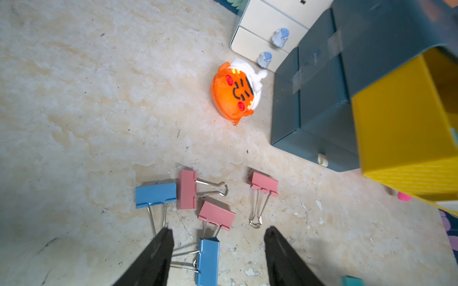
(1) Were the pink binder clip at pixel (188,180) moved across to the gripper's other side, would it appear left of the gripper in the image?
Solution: no
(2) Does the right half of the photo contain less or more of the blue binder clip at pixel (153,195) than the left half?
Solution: less
